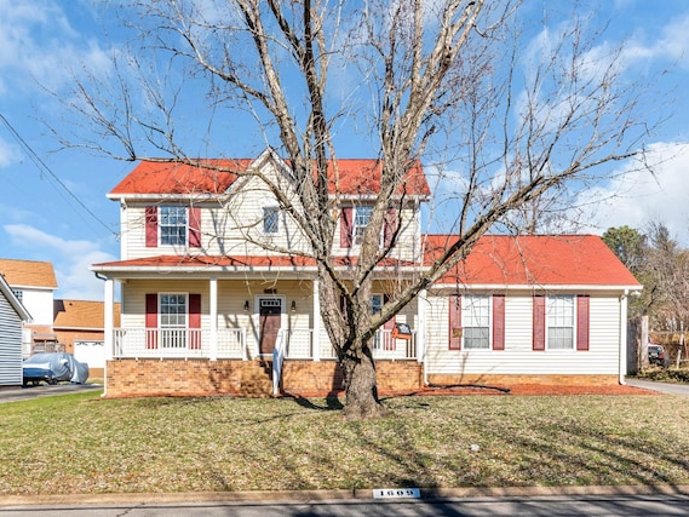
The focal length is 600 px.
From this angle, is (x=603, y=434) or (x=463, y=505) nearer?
(x=463, y=505)

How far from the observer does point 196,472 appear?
25.6 ft

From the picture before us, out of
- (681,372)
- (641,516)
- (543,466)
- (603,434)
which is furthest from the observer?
(681,372)

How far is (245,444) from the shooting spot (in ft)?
30.3

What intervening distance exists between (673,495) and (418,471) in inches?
118

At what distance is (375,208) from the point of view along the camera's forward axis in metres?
10.8

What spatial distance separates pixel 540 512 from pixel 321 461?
119 inches

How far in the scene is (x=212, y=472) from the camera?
7790mm

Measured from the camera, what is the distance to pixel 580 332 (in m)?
17.4

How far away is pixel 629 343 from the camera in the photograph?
25236 millimetres

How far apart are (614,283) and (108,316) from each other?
46.4ft

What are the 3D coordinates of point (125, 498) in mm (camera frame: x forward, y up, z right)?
(7002, -2805, -2564)

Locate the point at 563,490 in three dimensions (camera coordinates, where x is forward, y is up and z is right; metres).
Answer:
(7.01, -2.73, 2.58)

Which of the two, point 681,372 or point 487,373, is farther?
point 681,372

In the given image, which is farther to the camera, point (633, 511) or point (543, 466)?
point (543, 466)

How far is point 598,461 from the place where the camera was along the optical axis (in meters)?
8.02

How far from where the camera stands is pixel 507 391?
52.0ft

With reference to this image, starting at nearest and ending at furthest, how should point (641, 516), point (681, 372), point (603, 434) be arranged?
1. point (641, 516)
2. point (603, 434)
3. point (681, 372)

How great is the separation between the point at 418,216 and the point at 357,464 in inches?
380

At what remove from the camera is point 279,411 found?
40.8 ft

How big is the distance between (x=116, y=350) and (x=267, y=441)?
27.2ft

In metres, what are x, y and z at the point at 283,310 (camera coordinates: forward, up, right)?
(17.95, -1.56, -1.82)

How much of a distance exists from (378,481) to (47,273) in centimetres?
4055
